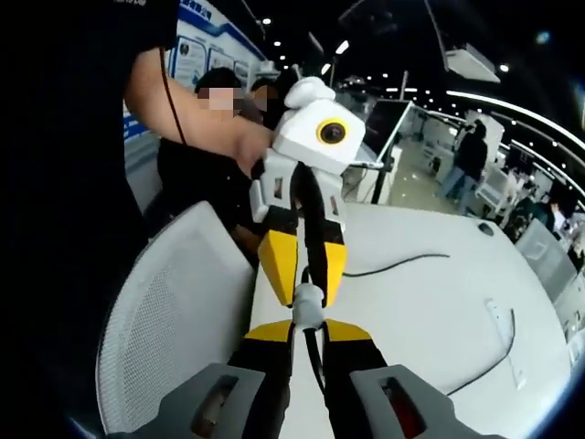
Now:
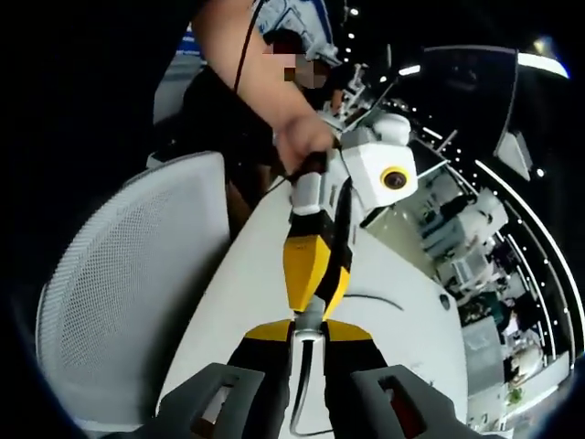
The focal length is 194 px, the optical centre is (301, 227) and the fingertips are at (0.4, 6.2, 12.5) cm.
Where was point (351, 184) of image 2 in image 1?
[304, 165]
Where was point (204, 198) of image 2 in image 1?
[211, 246]
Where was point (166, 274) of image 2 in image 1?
[207, 323]
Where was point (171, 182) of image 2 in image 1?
[175, 244]
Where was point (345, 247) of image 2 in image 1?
[323, 222]
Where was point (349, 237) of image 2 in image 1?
[326, 210]
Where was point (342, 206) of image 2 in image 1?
[301, 188]
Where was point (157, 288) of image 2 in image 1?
[203, 337]
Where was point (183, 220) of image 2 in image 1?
[201, 272]
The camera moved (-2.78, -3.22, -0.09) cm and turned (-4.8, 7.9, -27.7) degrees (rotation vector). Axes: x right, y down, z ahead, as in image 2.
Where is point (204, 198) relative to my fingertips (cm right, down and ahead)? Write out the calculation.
Same point in image 1: (211, 246)
Lens distortion: too large to triangulate
Depth: about 29.7 cm
Right of the camera: about -16.6 cm
Down from the camera: about -4.9 cm
From the fingertips = (right, down, depth) - fingertips = (-16.6, -4.9, 29.7) - (0.4, 6.2, 12.5) = (-17.0, -11.1, 17.2) cm
Between the fingers? no
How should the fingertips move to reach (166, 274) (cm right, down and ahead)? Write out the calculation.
Same point in image 1: (207, 323)
Lens distortion: significant, but it mostly cancels in the depth
Corrected for the turn = (207, 323) rotated by (4.8, -7.9, 27.7) degrees = (142, 248)
Parallax in y = 248 - 274 = -26 px
Pixels from centre = 248 - 227 = 21 px
Depth = (focal length * move down - pixels from centre * move ahead) / parallax = (194 * (-3.22) - 21 * (-0.09)) / (-26) = (-624.68 - (-1.89)) / (-26) = -622.79 / (-26) = 24.0 cm
Right of the camera: about -20.9 cm
Down from the camera: about 7.3 cm
From the fingertips = (right, down, depth) - fingertips = (-20.9, 7.3, 24.0) - (0.4, 6.2, 12.5) = (-21.3, 1.1, 11.5) cm
Between the fingers? no
